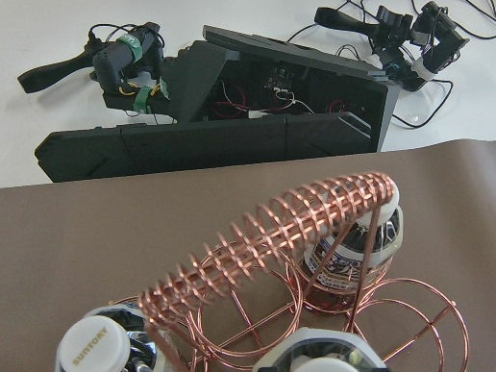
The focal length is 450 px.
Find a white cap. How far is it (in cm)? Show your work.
Pixel: (95, 346)
Endpoints: (59, 348), (129, 348)
Apparent span = 129 - 59 = 70 px
Physical span ≈ 3.7 cm
Distance = focal length * physical span / apparent span = 450 * 3.7 / 70 = 23.8 cm
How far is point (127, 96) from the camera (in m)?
0.642
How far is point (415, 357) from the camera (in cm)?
42.2
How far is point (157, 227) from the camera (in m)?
0.484
